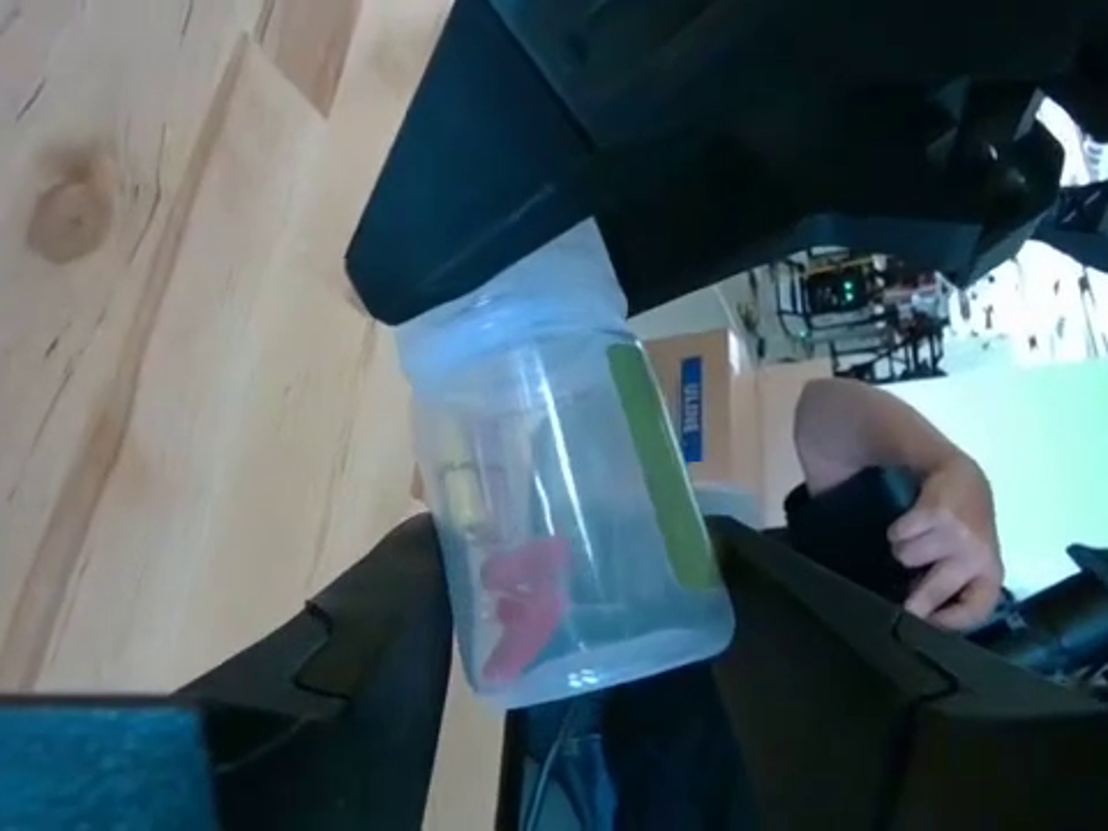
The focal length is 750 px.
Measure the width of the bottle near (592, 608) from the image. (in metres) 0.032 metres wide.
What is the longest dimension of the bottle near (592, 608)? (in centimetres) I'd guess 5.3 centimetres.
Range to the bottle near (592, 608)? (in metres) Roughly 0.085 metres.
